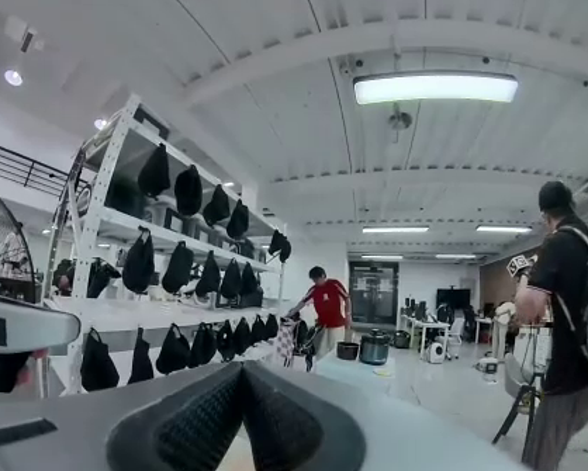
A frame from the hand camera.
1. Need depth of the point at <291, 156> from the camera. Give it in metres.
2.69
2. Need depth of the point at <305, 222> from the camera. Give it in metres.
4.99
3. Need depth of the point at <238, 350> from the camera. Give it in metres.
1.31
